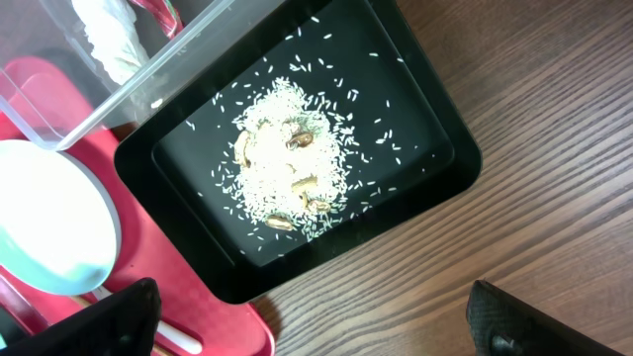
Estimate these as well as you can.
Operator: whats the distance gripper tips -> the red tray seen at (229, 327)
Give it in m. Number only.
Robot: 0.324
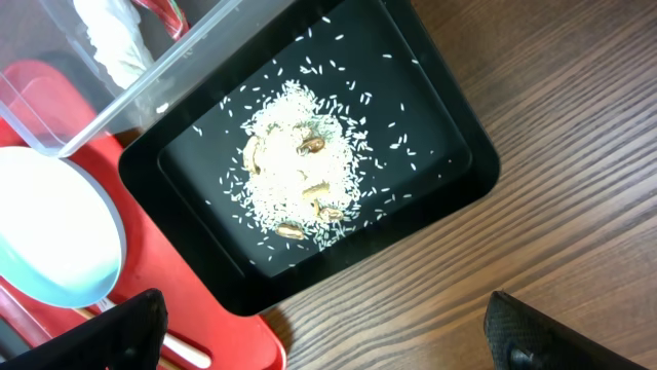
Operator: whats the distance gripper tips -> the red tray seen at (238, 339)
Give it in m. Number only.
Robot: 0.324
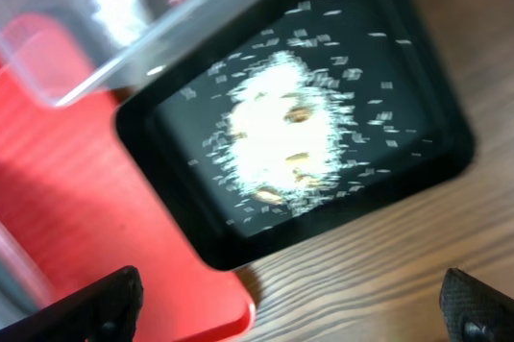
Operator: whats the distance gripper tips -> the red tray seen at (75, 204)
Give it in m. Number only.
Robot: 0.381
